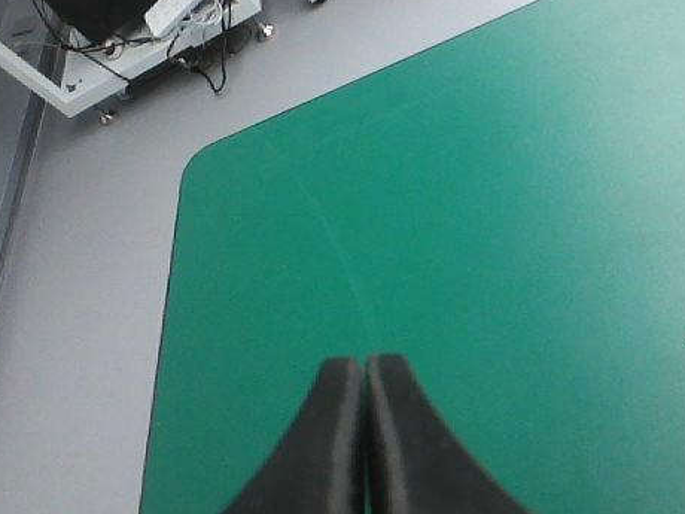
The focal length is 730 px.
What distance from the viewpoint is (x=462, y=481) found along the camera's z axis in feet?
0.264

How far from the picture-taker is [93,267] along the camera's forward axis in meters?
2.157

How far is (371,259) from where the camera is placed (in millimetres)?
516

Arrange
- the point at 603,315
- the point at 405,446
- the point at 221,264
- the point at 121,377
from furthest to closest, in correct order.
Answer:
the point at 121,377 → the point at 221,264 → the point at 603,315 → the point at 405,446

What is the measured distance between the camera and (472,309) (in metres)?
0.456

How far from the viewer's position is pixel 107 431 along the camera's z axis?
1795 millimetres

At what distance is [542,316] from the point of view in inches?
16.96

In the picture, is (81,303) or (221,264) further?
(81,303)

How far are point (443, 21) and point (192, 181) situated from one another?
55.49 inches

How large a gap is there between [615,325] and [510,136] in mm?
161

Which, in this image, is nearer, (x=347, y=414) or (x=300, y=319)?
(x=347, y=414)

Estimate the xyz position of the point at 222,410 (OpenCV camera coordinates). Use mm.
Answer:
(-83, 106, 517)

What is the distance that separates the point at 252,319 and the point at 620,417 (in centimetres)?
26.7

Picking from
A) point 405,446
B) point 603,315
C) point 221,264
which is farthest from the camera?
point 221,264

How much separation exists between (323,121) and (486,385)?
0.283 m

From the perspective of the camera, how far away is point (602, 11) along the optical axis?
51.9 centimetres

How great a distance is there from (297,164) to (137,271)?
60.40 inches

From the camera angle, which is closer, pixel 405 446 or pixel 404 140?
pixel 405 446

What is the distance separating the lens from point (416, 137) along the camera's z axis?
1.810 feet

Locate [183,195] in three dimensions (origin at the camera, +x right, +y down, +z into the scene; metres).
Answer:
(-0.142, -0.055, 0.663)

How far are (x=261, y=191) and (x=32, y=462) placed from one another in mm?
1551

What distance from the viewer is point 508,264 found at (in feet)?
1.504

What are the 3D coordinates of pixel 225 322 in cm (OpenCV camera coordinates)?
(-8.8, 4.9, 55.7)
